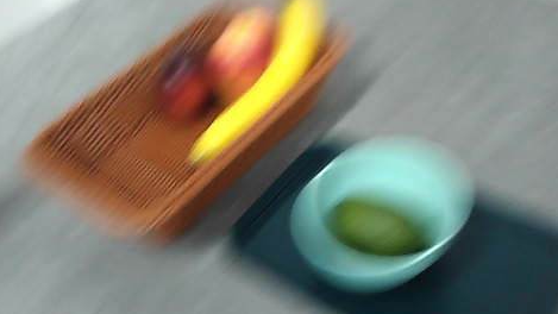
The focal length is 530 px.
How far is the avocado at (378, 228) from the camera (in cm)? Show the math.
Physical size ~ 3.9 cm
Edges: (370, 254), (386, 206)
Size in the image = sqrt((386 - 370)**2 + (254 - 206)**2) = 51 px
Distance = focal length * physical size / size in the image = 530 * 3.9 / 51 = 40.5 cm
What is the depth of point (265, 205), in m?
0.502
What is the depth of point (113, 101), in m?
0.548
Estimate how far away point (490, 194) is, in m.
0.476
